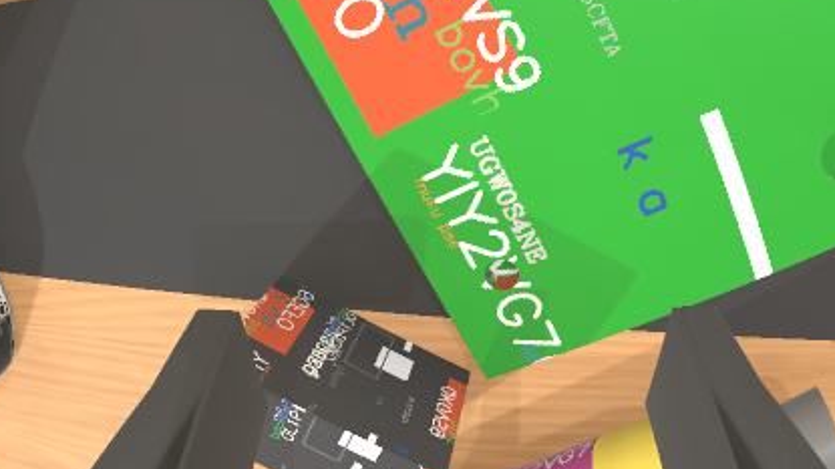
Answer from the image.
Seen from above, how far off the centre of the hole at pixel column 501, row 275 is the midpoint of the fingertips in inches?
0.7

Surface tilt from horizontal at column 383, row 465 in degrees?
1

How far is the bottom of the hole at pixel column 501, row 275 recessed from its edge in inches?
0.3

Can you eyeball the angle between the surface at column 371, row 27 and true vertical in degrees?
90

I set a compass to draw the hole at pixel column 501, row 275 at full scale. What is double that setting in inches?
0.3

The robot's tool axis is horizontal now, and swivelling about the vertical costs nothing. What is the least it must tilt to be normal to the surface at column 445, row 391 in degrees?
0

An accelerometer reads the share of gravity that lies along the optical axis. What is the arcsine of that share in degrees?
64

